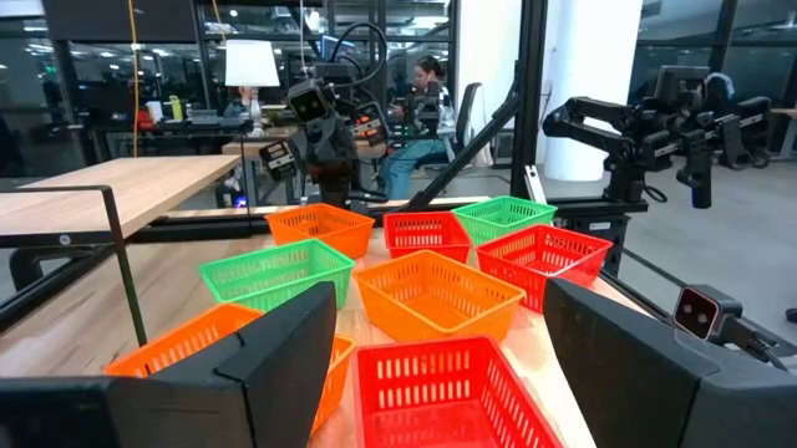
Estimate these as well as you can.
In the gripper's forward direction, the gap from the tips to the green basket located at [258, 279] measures 35.8 centimeters.
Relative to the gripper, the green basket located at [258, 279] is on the left.
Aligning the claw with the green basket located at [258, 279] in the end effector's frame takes 19.3 centimeters left and 17.9 centimeters down.
